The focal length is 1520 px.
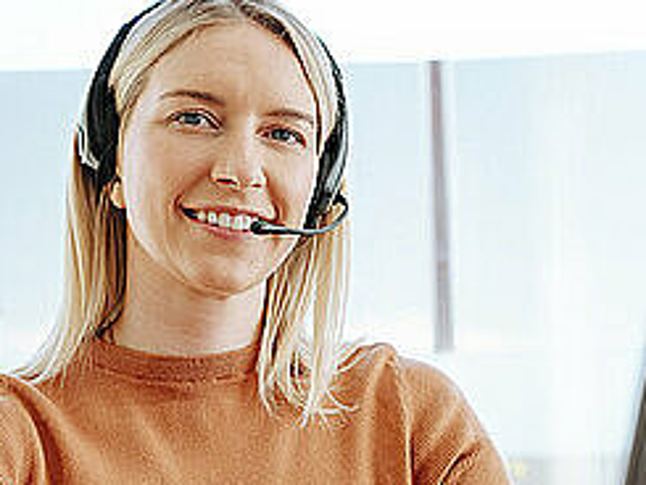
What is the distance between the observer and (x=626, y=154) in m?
2.39

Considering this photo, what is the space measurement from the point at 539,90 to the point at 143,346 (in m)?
1.29

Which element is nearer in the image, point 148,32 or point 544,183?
point 148,32

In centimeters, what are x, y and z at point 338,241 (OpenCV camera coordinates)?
(1, 0, 133)

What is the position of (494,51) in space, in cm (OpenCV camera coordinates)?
(27, -30, 240)

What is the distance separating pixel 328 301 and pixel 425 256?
3.44 ft

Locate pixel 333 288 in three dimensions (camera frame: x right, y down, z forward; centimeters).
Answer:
(1, 4, 131)

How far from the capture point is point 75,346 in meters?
1.23

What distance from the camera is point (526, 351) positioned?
92.0 inches

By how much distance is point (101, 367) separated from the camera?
1.22 m

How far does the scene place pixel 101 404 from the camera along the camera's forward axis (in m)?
1.19

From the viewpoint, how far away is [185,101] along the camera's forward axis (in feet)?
3.97

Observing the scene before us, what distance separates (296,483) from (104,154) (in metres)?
0.32

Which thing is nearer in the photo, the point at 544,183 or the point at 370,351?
the point at 370,351

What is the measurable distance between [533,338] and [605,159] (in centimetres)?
30

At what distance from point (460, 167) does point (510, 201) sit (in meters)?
0.09

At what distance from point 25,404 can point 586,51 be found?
4.80 ft

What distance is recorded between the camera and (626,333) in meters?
2.35

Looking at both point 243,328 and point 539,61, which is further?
point 539,61

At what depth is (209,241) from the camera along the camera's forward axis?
1.19 meters

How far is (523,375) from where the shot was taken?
2330 mm
